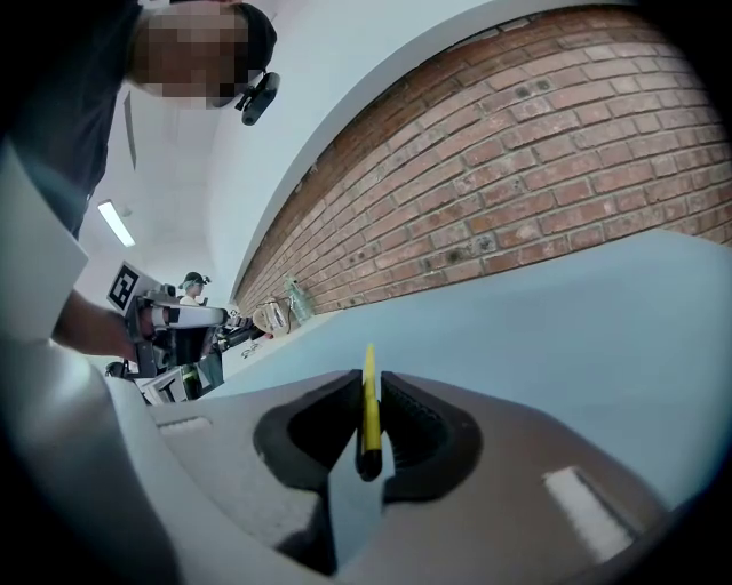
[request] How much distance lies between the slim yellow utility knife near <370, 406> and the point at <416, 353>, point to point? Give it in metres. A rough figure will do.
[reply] 0.20 metres.
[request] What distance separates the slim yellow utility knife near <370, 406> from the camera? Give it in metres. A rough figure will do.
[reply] 0.10 metres.
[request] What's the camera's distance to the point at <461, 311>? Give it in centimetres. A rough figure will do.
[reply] 34 centimetres.
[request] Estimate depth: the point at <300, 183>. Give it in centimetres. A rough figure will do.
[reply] 76 centimetres.
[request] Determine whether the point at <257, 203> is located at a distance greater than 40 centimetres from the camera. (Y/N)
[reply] Y.
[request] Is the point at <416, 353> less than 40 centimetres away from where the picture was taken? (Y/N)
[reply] Y.
